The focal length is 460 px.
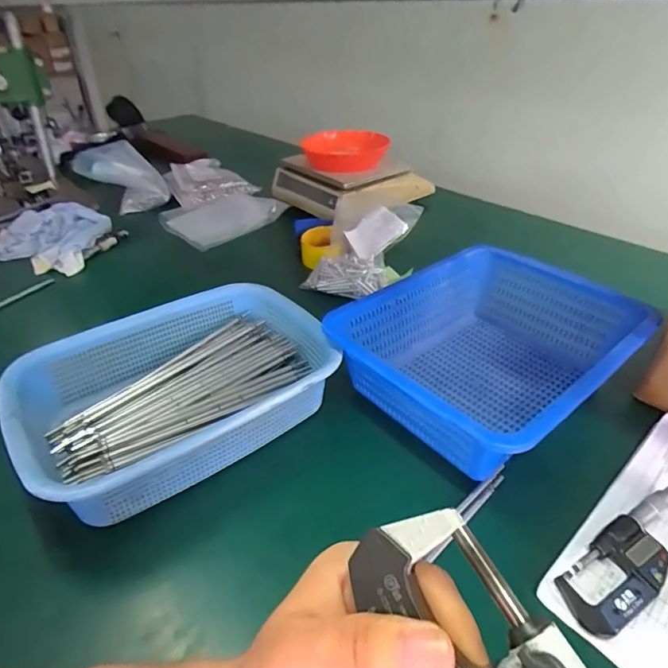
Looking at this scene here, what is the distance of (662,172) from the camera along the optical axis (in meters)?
1.313

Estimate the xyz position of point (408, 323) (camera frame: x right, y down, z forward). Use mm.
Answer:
(106, -16, 654)

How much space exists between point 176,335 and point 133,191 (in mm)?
544

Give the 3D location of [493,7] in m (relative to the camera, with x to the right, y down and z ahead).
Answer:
(0.515, -1.055, 1.443)

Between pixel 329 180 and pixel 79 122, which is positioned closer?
pixel 329 180

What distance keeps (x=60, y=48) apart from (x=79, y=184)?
4.659ft

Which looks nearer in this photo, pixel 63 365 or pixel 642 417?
pixel 63 365

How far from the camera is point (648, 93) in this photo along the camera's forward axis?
1.188 metres

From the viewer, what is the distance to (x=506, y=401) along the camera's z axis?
0.611 meters

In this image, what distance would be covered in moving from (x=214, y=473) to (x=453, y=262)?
44.0 cm

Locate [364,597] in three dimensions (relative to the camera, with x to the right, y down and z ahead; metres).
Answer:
(0.011, 0.092, 0.164)

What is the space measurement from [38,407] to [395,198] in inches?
31.47

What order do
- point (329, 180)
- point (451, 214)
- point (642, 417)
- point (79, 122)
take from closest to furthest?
point (642, 417), point (329, 180), point (451, 214), point (79, 122)

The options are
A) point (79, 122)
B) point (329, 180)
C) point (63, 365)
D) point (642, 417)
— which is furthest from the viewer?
point (79, 122)

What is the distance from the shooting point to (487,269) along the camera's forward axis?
27.30 inches

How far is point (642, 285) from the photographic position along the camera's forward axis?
36.66 inches

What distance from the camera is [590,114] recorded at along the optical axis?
4.260 ft

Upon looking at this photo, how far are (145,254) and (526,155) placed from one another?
1.239 m

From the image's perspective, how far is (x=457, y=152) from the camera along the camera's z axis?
166.8 centimetres

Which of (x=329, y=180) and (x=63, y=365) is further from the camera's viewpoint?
(x=329, y=180)

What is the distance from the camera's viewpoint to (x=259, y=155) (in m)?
1.606

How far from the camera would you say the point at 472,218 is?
1.103 meters

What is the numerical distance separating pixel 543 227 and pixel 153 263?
2.759 ft
